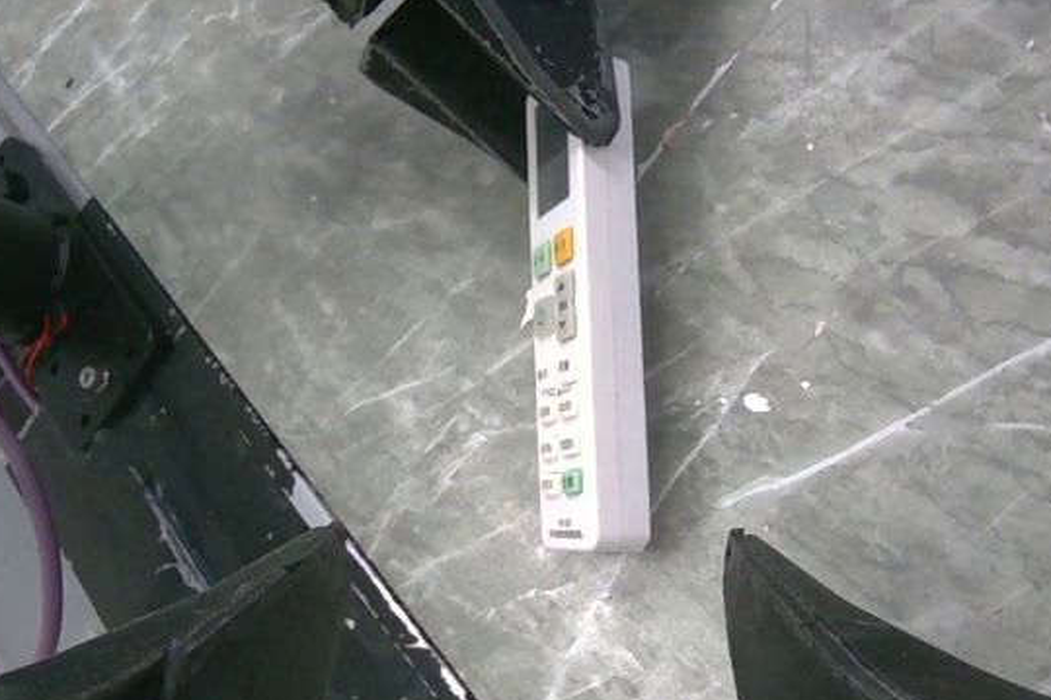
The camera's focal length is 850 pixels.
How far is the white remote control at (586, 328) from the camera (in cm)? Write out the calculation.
Real span ~ 12.0 cm
Edge pixels: (577, 139), (597, 550)
Apparent span = sqrt((597 - 577)**2 + (550 - 139)**2) = 411 px
Distance = focal length * real span / apparent span = 850 * 12.0 / 411 = 24.8 cm
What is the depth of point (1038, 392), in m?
0.221
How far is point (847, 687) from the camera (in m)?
0.083
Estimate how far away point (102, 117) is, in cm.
44.2
